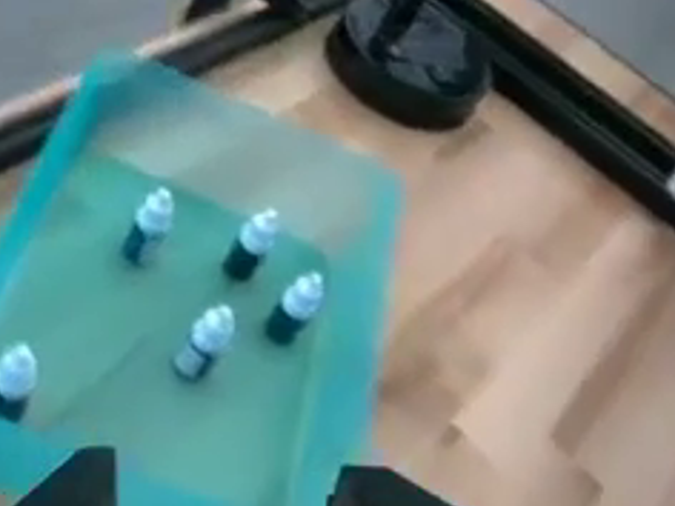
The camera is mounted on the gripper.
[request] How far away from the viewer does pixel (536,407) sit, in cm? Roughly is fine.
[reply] 58 cm.
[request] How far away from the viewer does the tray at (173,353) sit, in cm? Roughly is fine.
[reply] 48 cm.
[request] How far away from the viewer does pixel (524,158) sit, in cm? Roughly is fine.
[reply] 75 cm.
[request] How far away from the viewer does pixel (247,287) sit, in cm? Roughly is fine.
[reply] 53 cm.
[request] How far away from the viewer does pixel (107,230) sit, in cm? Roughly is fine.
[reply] 51 cm.
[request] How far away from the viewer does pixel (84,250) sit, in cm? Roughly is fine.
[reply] 49 cm.
